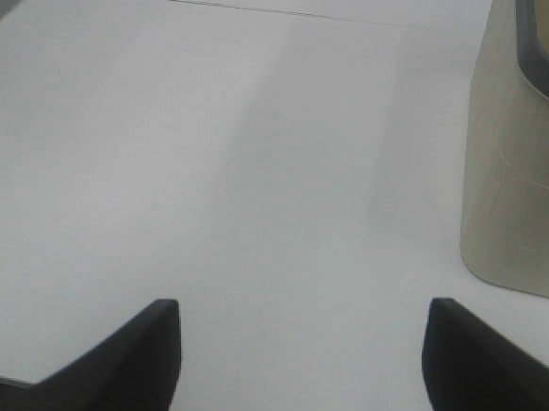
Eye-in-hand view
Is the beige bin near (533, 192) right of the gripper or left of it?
right
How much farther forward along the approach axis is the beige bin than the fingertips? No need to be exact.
roughly 0.19 m
